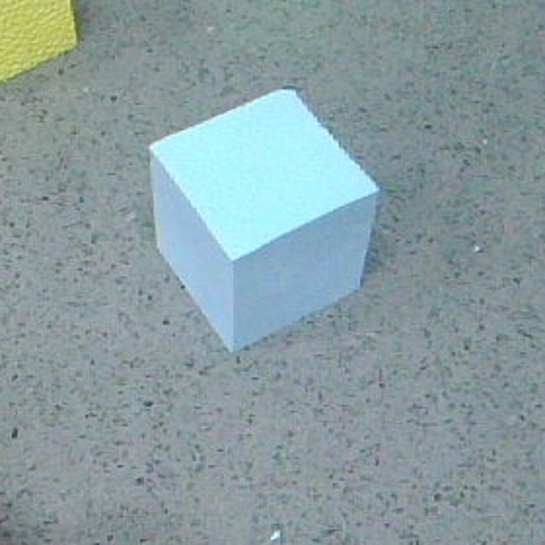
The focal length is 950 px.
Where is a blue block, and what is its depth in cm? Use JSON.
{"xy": [265, 211], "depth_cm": 32.1}
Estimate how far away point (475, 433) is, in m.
0.344
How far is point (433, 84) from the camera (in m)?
0.442
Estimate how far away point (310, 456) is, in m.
0.337
